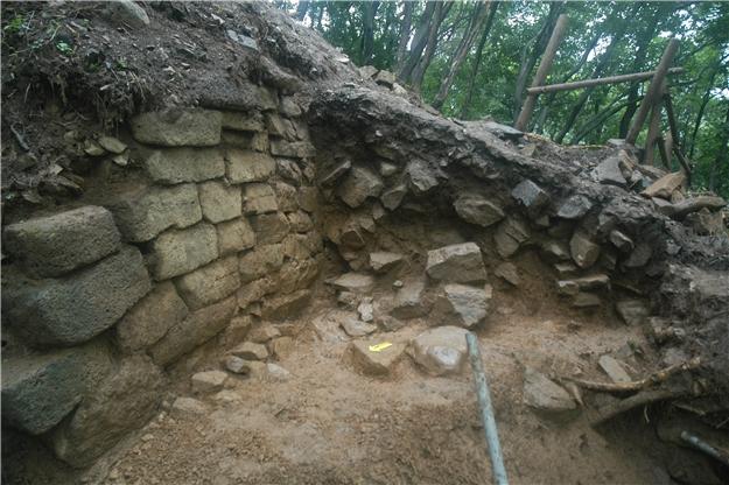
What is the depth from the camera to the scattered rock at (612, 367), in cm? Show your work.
Opposite edges: (602, 355), (624, 382)
Actual size parallel to the image plane ≈ 26.7 cm
Size in pixels = √((624 - 602)² + (382 - 355)²) = 35 px
Focal length ≈ 390 px
Distance from the camera = focal length · actual size / size in pixels = 390 · 26.7 / 35 = 297.5 cm
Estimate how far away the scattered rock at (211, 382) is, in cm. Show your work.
Opposite edges: (191, 384), (227, 379)
Actual size parallel to the image plane ≈ 23.9 cm
Size in pixels = √((227 - 191)² + (384 - 379)²) = 36 px
Distance from the camera = focal length · actual size / size in pixels = 390 · 23.9 / 36 = 258.9 cm
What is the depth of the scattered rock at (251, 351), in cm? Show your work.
Opposite edges: (231, 349), (268, 355)
Actual size parallel to the image plane ≈ 28.5 cm
Size in pixels = √((268 - 231)² + (355 - 349)²) = 37 px
Distance from the camera = focal length · actual size / size in pixels = 390 · 28.5 / 37 = 300.4 cm
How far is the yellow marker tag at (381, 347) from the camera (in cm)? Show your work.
Opposite edges: (369, 350), (392, 343)
Actual size parallel to the image plane ≈ 19.3 cm
Size in pixels = √((392 - 369)² + (350 - 343)²) = 24 px
Distance from the camera = focal length · actual size / size in pixels = 390 · 19.3 / 24 = 313.6 cm
